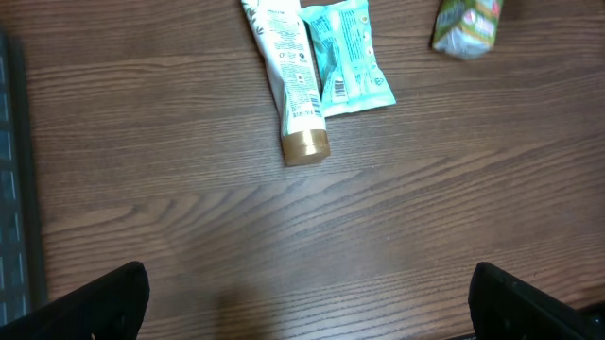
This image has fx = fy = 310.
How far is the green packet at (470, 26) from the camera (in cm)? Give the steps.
True size ≈ 6.9 cm
Opposite edges: (436, 19), (495, 32)
Size in the image = √((495 - 436)² + (32 - 19)²) = 60 px
Depth = focal length × true size / size in the image = 310 × 6.9 / 60 = 35.6 cm
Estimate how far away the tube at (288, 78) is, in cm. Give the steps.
True size ≈ 4.9 cm
Opposite edges: (270, 83), (314, 73)
Size in the image = √((314 - 270)² + (83 - 73)²) = 45 px
Depth = focal length × true size / size in the image = 310 × 4.9 / 45 = 33.8 cm
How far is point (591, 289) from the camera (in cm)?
37.0
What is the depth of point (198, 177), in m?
0.336
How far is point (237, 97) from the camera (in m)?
0.349
